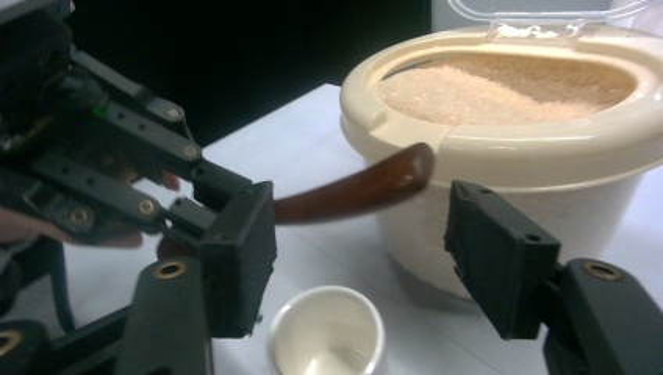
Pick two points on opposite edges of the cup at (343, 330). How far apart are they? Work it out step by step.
Physical span ≈ 6.2 cm
Opposite edges: (271, 330), (383, 330)
Span in the image = 383 − 271 = 112 px
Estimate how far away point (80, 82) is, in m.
0.144
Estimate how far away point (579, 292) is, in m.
0.061
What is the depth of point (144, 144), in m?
0.151
